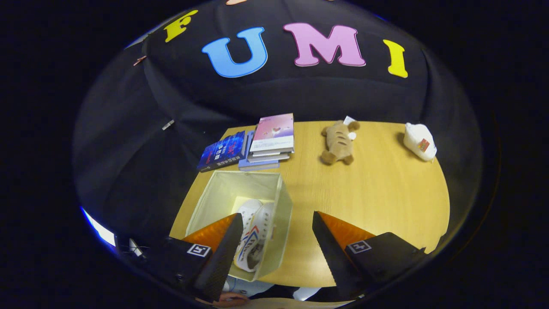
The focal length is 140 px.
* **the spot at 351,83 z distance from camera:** 547 mm.
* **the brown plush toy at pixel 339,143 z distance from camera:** 478 mm.
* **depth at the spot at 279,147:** 484 mm.
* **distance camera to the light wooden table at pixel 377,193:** 363 mm.
